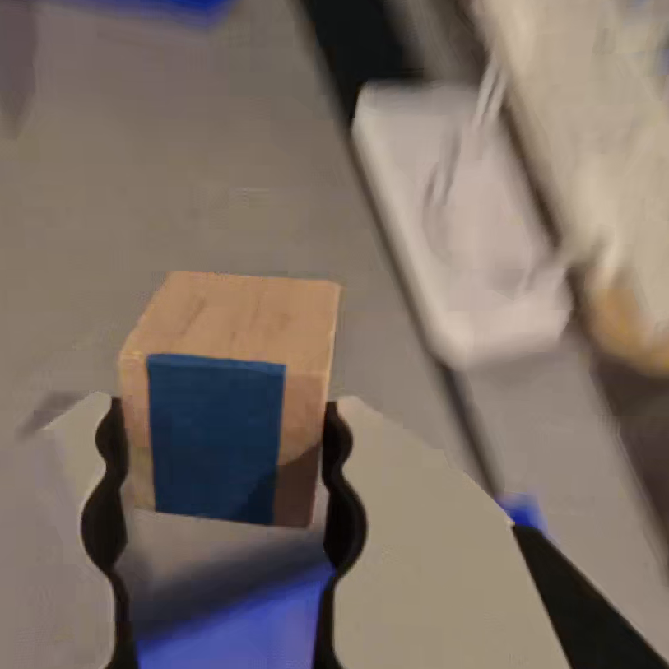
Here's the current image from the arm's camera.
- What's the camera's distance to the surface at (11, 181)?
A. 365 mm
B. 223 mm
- A
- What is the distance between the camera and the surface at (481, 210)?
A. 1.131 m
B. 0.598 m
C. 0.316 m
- B
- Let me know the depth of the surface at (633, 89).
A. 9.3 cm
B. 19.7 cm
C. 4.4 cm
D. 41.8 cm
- D
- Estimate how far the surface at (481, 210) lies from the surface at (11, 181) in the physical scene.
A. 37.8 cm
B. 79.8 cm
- A
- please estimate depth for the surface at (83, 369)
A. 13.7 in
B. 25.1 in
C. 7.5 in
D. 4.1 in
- A
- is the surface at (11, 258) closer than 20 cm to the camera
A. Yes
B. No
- B
